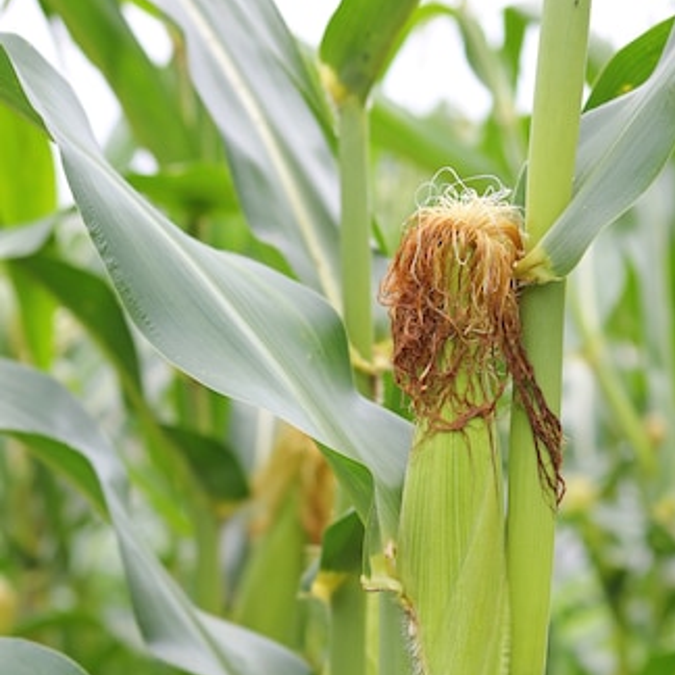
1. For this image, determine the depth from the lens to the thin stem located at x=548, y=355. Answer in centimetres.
81.7 centimetres.
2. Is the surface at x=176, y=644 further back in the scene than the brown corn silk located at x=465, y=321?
Yes.
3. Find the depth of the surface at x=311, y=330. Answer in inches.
34.8 inches.
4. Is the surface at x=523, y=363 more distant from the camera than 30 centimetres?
Yes.
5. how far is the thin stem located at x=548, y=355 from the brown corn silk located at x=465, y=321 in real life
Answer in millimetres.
38 millimetres.
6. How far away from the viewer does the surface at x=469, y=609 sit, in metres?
0.805 metres.
